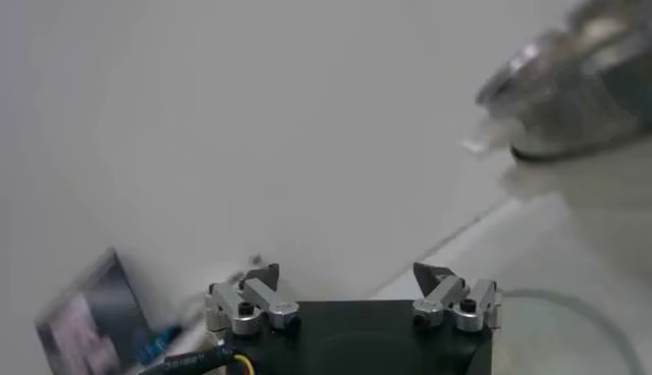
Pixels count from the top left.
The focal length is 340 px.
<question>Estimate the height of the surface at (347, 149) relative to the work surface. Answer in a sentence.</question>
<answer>It's 0.267 m up.</answer>
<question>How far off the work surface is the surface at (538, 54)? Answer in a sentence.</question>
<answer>Its height is 0.205 m.</answer>
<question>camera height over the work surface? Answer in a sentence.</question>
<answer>The camera is at 0.269 m.</answer>
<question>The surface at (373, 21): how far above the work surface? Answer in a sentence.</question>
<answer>It's 0.417 m up.</answer>
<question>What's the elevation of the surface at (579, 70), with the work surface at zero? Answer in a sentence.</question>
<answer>Its height is 0.210 m.</answer>
